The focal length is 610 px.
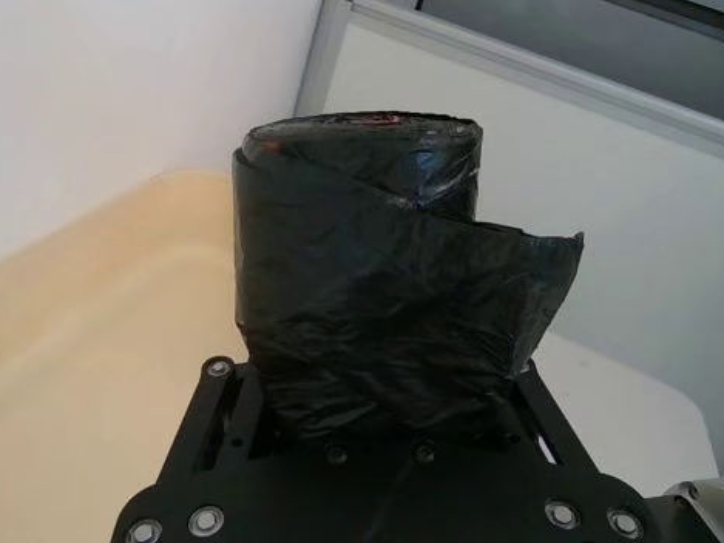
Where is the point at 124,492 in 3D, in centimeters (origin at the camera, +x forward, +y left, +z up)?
(36.6, 14.5, -13.5)

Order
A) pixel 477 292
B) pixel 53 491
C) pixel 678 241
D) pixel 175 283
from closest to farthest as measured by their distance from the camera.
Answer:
pixel 477 292
pixel 53 491
pixel 175 283
pixel 678 241

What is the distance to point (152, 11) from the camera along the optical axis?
1.311 ft

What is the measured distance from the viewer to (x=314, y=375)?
12.4 cm

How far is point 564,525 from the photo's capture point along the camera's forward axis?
0.354 feet

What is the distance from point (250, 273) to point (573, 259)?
62 millimetres

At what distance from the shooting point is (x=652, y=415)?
614 millimetres

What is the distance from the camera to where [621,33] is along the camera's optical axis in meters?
0.745

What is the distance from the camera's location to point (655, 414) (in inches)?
24.35

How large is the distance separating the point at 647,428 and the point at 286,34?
20.48 inches

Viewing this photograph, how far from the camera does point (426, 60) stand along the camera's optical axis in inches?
24.42

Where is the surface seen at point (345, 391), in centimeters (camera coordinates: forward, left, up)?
(12.4, 0.4, -2.4)

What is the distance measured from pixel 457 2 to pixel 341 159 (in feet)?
2.461

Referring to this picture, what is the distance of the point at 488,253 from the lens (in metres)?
0.109

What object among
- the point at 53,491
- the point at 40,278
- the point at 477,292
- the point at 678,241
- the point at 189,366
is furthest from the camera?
the point at 678,241

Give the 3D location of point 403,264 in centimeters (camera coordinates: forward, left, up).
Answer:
(10.9, -0.7, 0.1)

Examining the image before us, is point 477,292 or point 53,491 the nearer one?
point 477,292

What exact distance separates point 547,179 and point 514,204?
0.139 ft

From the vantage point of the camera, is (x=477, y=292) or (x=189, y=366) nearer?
(x=477, y=292)

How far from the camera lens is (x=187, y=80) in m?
0.477

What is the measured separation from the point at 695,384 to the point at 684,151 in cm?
27.4

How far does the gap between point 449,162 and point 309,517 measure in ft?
0.235

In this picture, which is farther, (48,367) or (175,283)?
(175,283)
